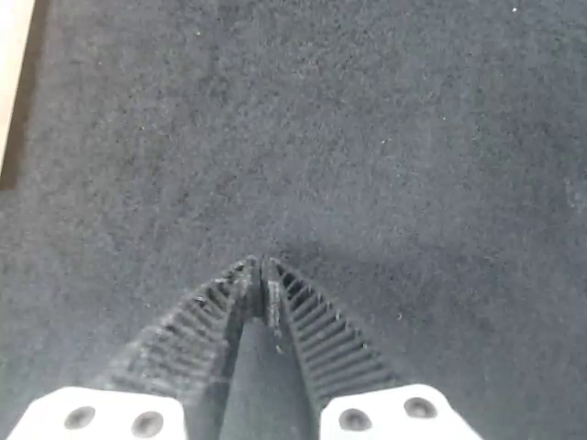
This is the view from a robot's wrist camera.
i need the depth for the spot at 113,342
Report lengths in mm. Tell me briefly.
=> The distance between the lens and the spot at 113,342 is 134 millimetres.
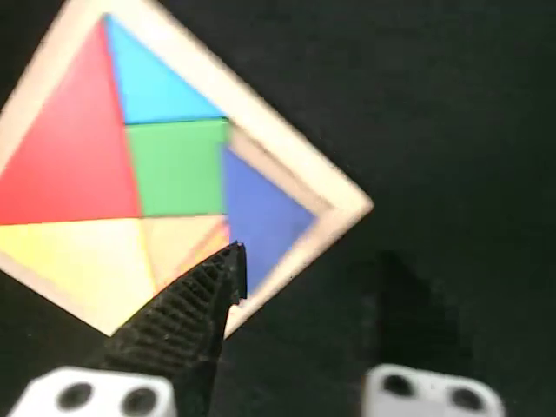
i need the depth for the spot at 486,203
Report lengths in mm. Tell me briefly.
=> The distance between the lens and the spot at 486,203 is 156 millimetres.
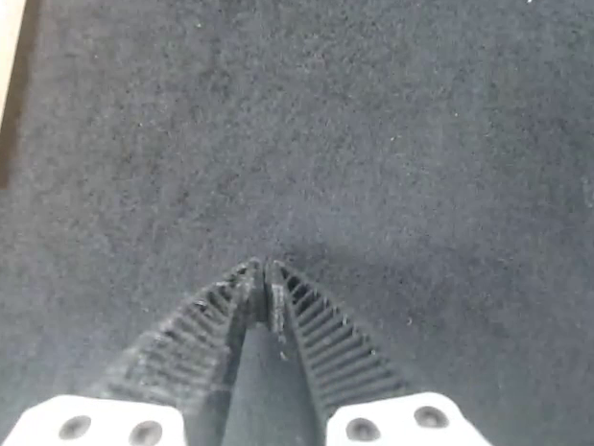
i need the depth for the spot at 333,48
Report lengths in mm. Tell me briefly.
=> The distance between the lens and the spot at 333,48 is 139 millimetres.
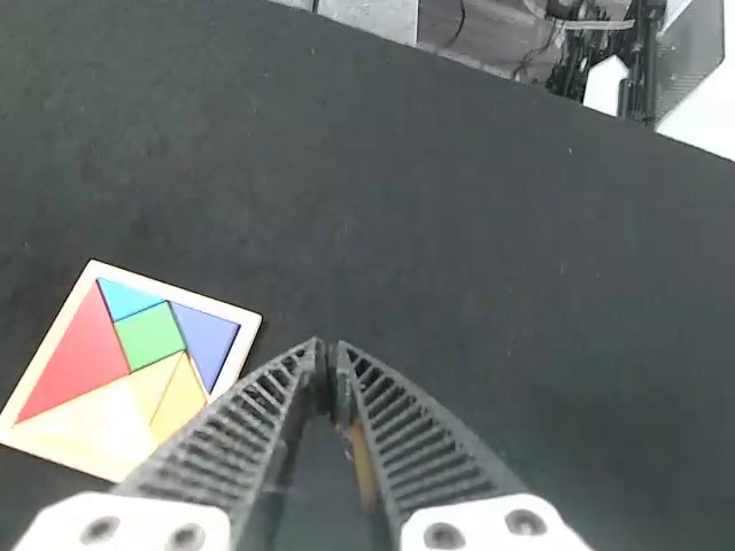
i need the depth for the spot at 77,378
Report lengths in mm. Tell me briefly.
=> The distance between the lens and the spot at 77,378 is 325 millimetres.
